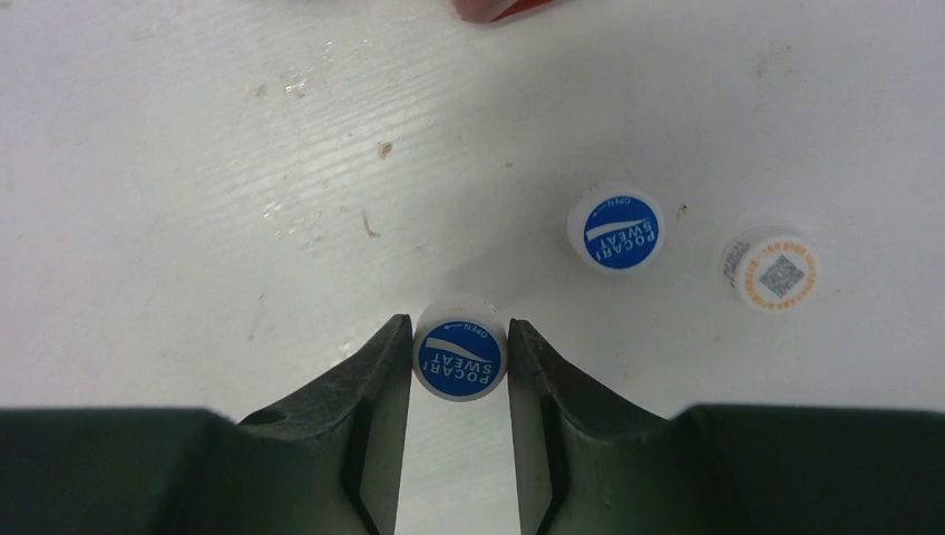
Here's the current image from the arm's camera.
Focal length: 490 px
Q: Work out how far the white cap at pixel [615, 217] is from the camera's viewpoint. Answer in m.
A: Close to 0.157 meters.
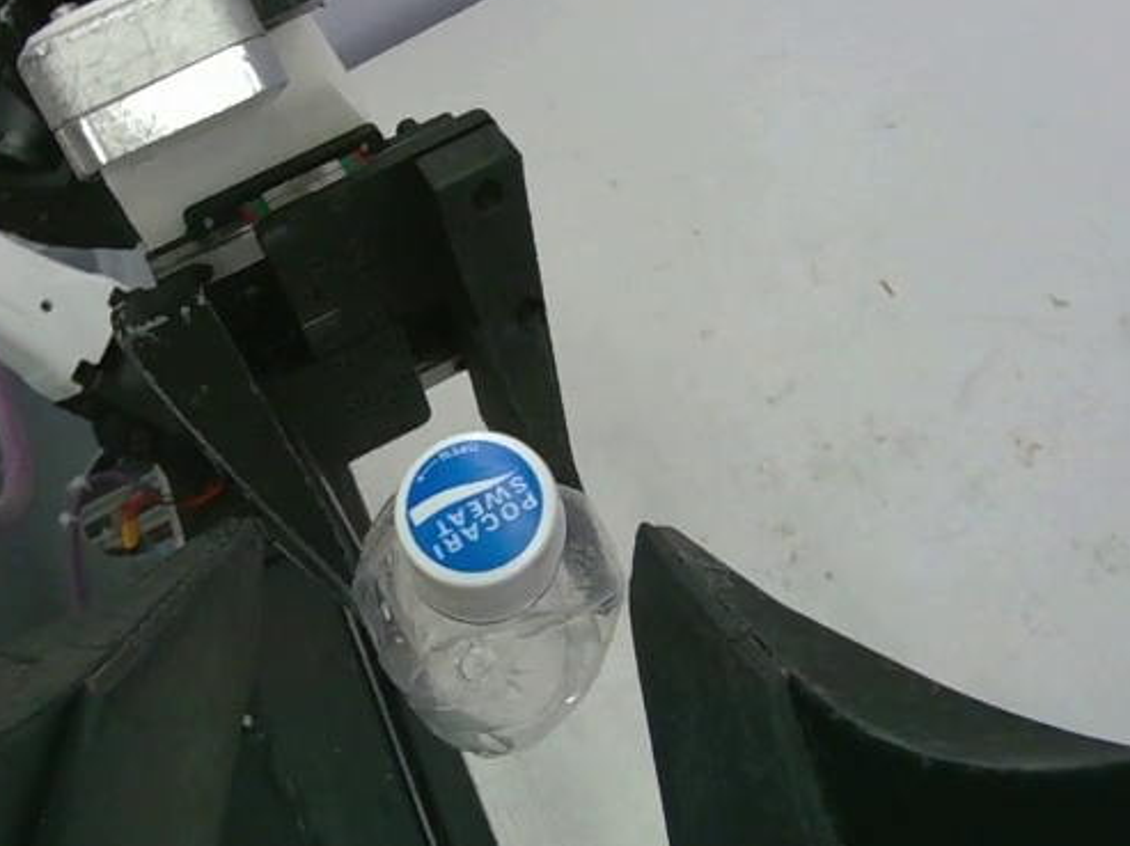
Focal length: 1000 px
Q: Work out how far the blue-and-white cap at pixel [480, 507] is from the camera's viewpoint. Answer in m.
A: Close to 0.173 meters.
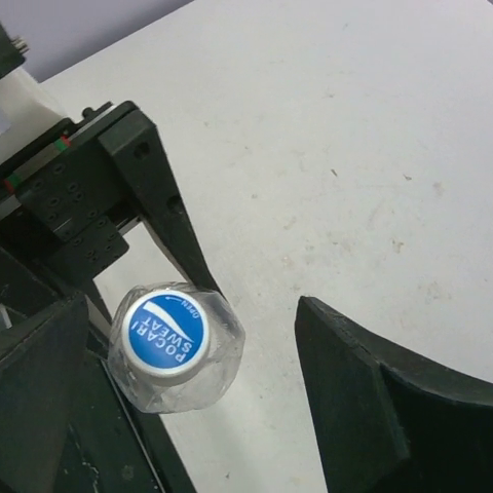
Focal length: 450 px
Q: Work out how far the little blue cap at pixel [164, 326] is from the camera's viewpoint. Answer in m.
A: Close to 0.144 meters.
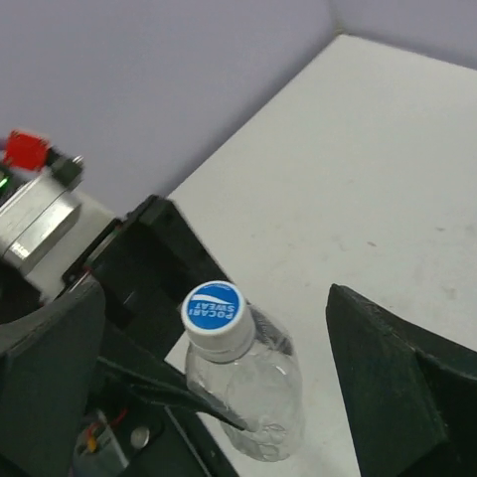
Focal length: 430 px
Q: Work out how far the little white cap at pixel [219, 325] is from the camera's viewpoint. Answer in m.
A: Close to 0.183 meters.
